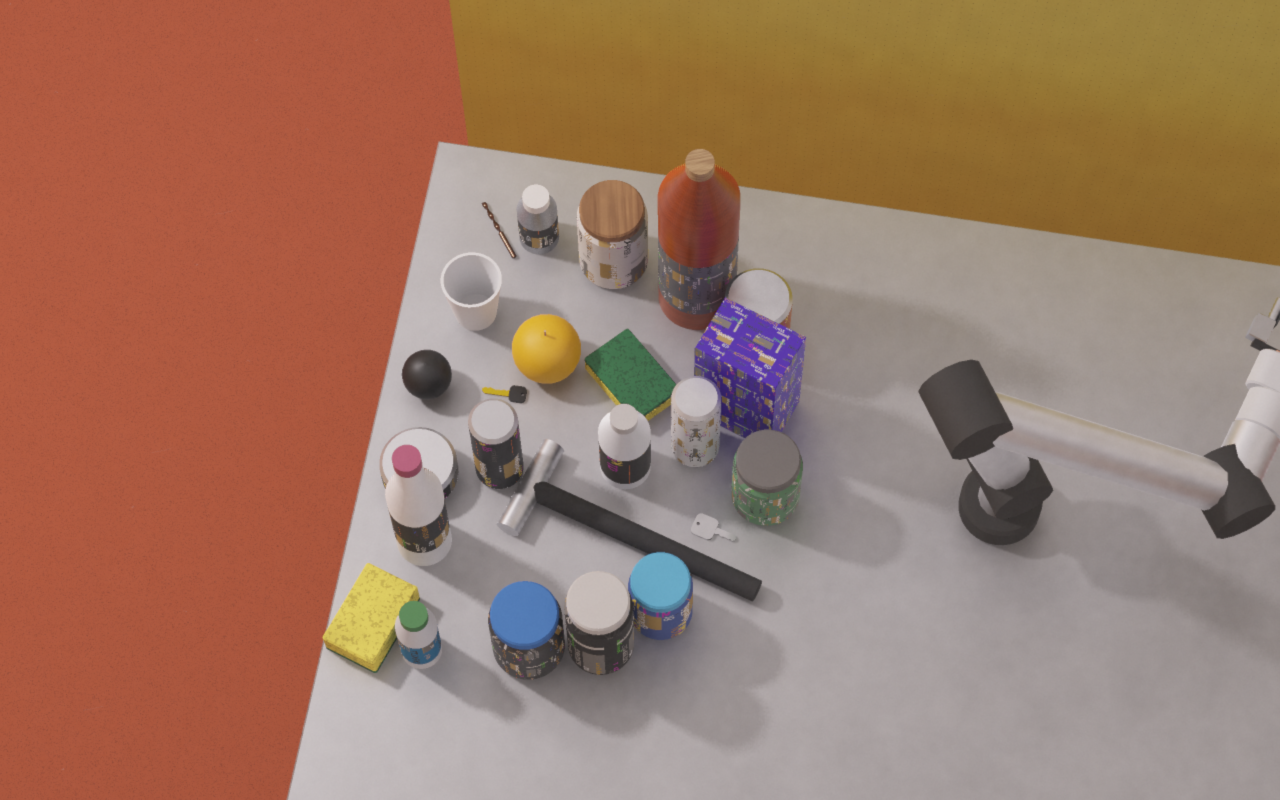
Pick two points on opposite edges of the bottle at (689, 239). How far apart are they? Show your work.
Physical size ≈ 8.5 cm
Endpoints: (658, 239), (738, 239)
Size in pixels = 738 − 658 = 80 px
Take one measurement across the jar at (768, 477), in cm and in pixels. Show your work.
Physical size ≈ 7.3 cm
Endpoints: (732, 475), (801, 479)
Size in pixels = √((801 − 732)² + (479 − 475)²) = 69 px
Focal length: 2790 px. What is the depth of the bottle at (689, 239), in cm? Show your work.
Depth = focal length × physical size / size in pixels = 2790 × 8.5 / 80 = 296.4 cm
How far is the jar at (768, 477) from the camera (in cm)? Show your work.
Depth = focal length × physical size / size in pixels = 2790 × 7.3 / 69 = 295.2 cm
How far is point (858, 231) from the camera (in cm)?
319.1
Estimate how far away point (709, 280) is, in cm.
303.1
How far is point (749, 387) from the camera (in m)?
2.959
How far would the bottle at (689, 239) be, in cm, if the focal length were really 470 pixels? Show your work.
Depth = focal length × physical size / size in pixels = 470 × 8.5 / 80 = 49.9 cm
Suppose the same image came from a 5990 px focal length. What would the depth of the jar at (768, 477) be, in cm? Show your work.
Depth = focal length × physical size / size in pixels = 5990 × 7.3 / 69 = 633.7 cm
